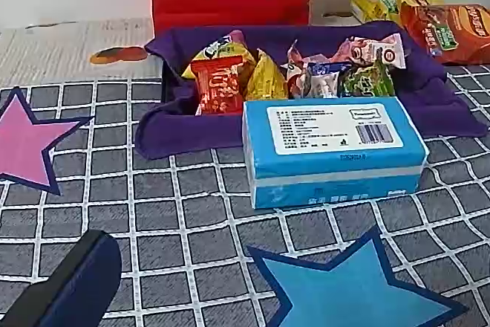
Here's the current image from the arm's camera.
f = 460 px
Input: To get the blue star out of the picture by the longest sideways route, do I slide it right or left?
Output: Left
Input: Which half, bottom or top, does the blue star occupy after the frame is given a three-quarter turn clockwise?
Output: Top
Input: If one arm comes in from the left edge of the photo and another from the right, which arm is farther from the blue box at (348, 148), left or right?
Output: Left
